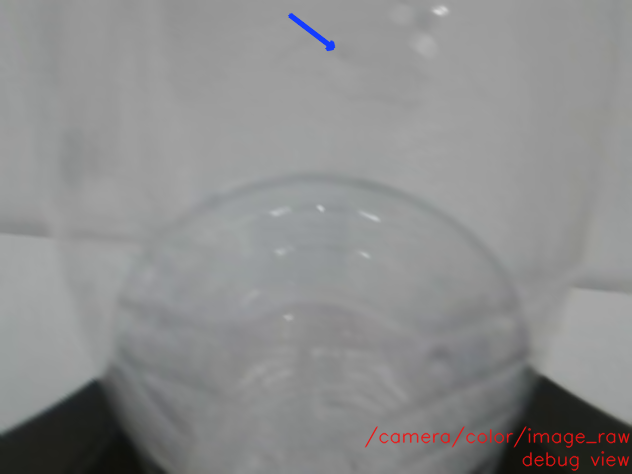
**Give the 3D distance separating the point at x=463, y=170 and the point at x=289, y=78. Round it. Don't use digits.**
thirteen centimetres

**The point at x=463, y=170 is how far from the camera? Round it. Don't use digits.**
thirty-four centimetres

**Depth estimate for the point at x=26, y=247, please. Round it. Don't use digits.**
forty centimetres

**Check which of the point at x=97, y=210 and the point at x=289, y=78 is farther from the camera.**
the point at x=97, y=210

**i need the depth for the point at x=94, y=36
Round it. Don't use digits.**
thirty-one centimetres

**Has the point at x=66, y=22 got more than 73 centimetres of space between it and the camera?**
no

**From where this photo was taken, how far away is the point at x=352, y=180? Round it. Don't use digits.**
thirty-five centimetres

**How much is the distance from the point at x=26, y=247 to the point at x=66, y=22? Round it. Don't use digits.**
nineteen centimetres

